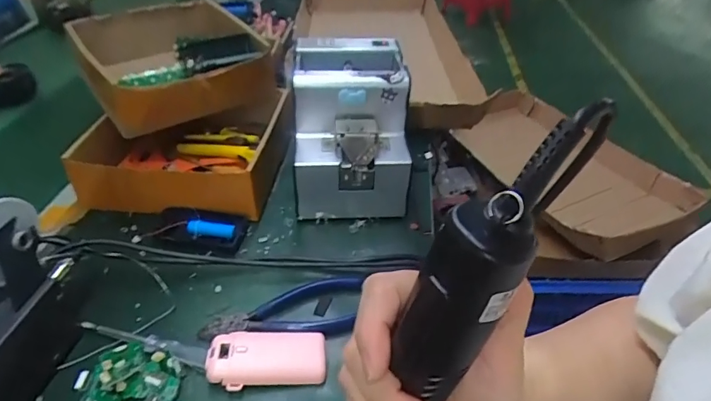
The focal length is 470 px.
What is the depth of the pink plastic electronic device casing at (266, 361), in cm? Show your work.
Edges: (204, 363), (325, 355)
Real size ≈ 10.1 cm
Size in the image = √((325 − 204)² + (363 − 355)²) = 121 px
Distance from the camera = focal length × real size / size in the image = 470 × 10.1 / 121 = 39.2 cm
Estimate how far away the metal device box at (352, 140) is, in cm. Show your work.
Edges: (351, 38), (353, 218)
Real size ≈ 21.2 cm
Size in the image = √((353 − 351)² + (218 − 38)²) = 180 px
Distance from the camera = focal length × real size / size in the image = 470 × 21.2 / 180 = 55.4 cm
